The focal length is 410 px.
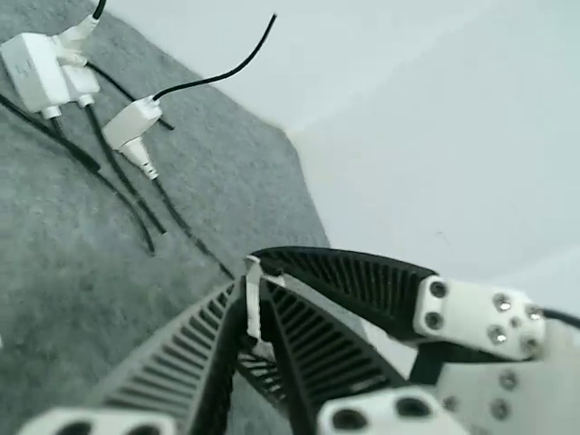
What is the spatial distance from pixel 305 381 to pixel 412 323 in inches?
3.31

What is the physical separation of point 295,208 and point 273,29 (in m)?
0.269

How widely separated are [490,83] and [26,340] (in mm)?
696

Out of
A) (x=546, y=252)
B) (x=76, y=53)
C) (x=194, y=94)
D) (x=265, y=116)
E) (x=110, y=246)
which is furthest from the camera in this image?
(x=265, y=116)

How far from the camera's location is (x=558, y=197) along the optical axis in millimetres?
605

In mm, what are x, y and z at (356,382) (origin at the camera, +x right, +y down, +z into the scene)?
(12, 29, 73)

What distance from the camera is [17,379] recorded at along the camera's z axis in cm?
20.9

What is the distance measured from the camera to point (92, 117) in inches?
13.55

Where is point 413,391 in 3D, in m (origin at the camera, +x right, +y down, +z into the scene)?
(0.021, 0.029, 0.069)

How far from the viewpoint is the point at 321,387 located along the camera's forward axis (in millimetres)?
73

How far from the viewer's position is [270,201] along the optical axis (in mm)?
595

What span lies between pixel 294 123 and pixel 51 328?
0.625m

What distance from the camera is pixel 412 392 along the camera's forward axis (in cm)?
6.9

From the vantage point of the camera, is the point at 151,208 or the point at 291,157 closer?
the point at 151,208

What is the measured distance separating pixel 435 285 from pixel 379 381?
0.083 m

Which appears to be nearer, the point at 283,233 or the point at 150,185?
the point at 150,185

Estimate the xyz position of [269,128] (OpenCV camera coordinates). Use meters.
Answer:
(-0.034, -0.166, 0.752)

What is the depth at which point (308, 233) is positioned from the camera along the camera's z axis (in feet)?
2.180

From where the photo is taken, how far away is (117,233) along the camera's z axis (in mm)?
314

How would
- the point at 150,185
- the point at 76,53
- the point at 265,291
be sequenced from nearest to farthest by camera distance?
the point at 265,291
the point at 76,53
the point at 150,185

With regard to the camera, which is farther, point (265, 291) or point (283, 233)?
point (283, 233)

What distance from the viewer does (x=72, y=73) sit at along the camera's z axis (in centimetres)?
32.4

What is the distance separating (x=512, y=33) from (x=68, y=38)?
64.0 centimetres
